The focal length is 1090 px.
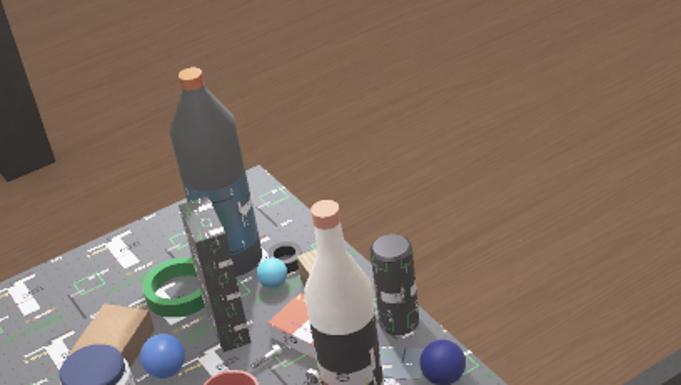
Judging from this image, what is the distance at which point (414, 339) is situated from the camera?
1.42 meters

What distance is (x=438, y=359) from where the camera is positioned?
1.31 metres

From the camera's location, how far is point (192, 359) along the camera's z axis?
4.704 feet

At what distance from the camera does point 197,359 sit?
1.43 metres

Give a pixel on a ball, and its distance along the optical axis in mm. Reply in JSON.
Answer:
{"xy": [162, 355], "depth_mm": 1376}

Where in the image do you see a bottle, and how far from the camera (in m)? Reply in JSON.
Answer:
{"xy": [343, 322], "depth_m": 1.211}

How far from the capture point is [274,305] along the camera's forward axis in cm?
149.9

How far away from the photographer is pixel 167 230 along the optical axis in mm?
1664
